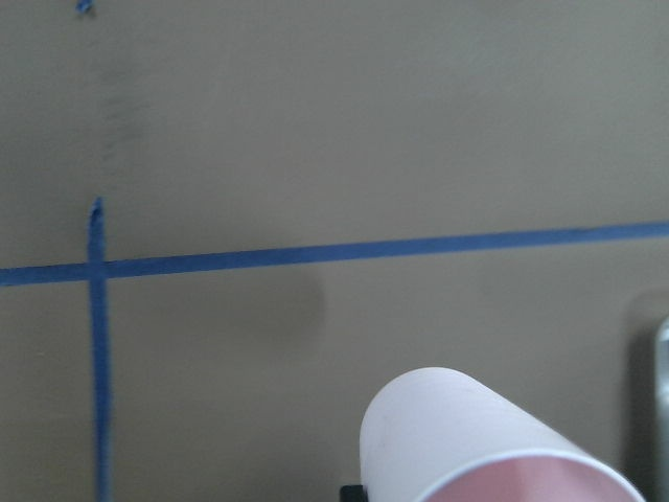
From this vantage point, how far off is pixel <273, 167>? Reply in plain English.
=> Pixel <273, 167> sits 29.4 cm from the camera.
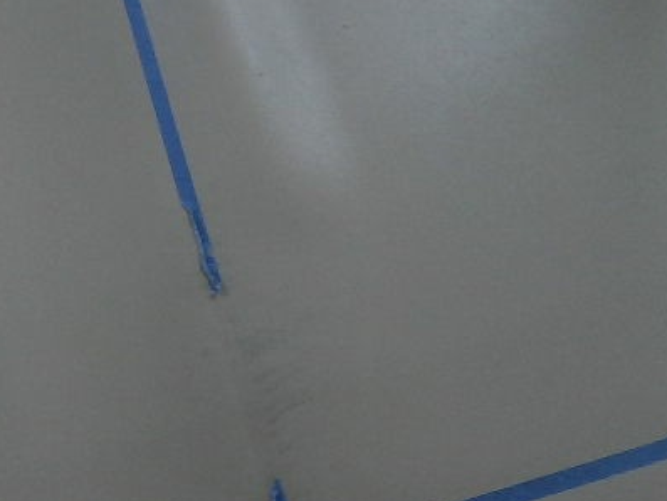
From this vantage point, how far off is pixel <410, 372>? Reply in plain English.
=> Pixel <410, 372> sits 42.2 cm from the camera.
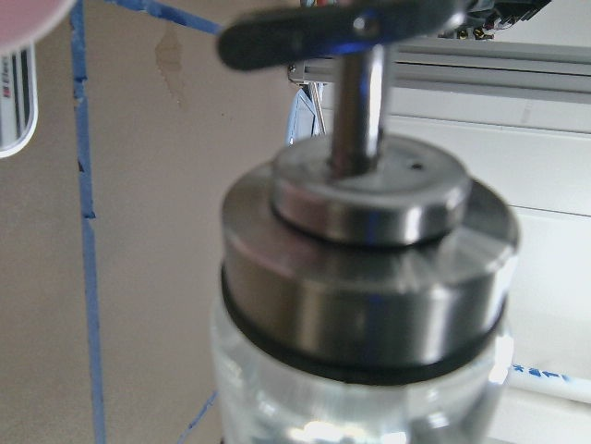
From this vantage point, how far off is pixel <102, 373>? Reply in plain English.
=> Pixel <102, 373> sits 29.5 cm from the camera.
